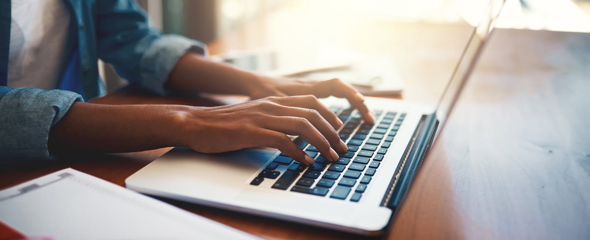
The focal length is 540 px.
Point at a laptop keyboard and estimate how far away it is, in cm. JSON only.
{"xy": [346, 166], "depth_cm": 55.5}
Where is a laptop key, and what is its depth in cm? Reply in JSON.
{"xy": [311, 190], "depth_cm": 50.1}
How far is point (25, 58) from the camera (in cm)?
78.3
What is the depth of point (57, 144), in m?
0.581
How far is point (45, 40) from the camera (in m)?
0.811
